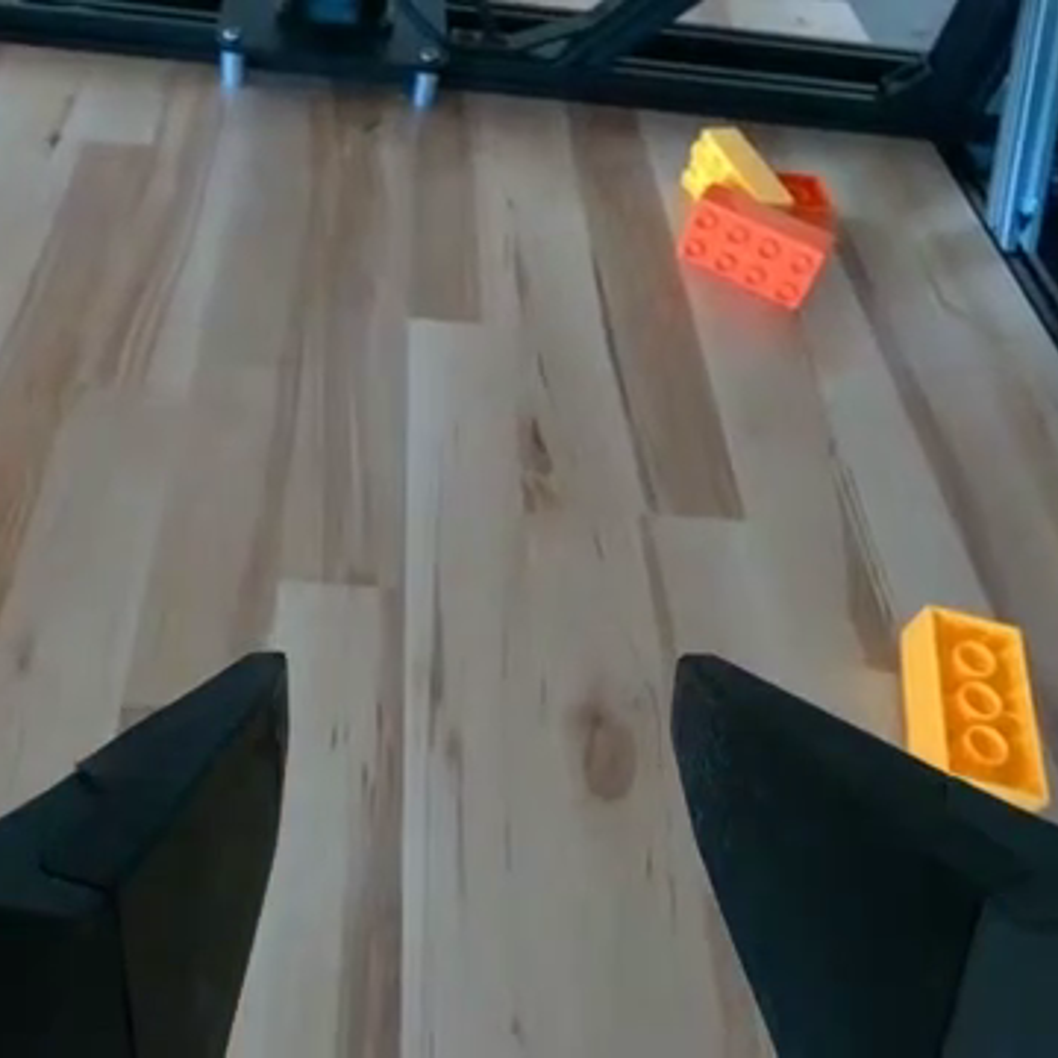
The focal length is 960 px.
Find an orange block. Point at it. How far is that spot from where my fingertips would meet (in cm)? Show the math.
Where the fingertips would meet: pixel (498, 704), depth ~ 11.0 cm
Orange block: pixel (974, 736), depth ~ 29.9 cm
Forward = object depth - fingertip depth = 29.9 - 11.0 = 18.9 cm
Right of the fingertips ~ 16.9 cm
Down from the fingertips ~ 4.4 cm
Distance = sqrt(forward**2 + right**2 + down**2) = sqrt(18.9**2 + 16.9**2 + 4.4**2) = 25.7 cm
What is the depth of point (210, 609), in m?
0.322
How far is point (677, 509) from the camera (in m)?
0.371
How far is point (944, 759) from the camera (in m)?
0.290
